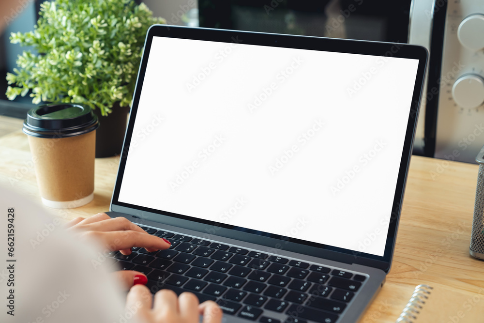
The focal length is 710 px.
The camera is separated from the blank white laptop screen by 75.2 centimetres.
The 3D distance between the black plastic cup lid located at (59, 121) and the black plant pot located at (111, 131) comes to 16.3 centimetres.
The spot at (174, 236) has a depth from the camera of 74.9 centimetres.
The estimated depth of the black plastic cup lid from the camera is 81.4 centimetres.
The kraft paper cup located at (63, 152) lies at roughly 82.7 centimetres from the camera.
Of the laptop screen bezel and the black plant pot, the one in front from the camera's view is the laptop screen bezel.
